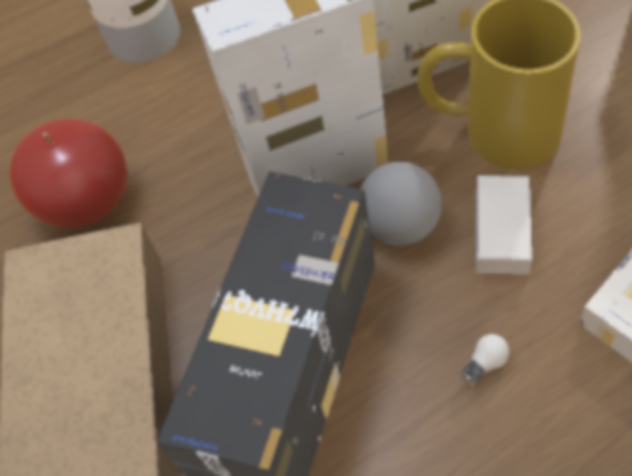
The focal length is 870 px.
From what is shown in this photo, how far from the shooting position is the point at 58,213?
1.979 feet

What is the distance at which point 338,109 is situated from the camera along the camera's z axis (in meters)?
0.561

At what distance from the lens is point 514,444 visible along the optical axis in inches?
20.70

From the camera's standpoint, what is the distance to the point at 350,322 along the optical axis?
559 millimetres

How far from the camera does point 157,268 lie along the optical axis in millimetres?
605

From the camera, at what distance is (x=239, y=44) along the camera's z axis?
1.588 feet

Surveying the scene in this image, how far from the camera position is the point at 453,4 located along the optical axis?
0.620 m

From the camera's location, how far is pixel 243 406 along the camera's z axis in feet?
1.517
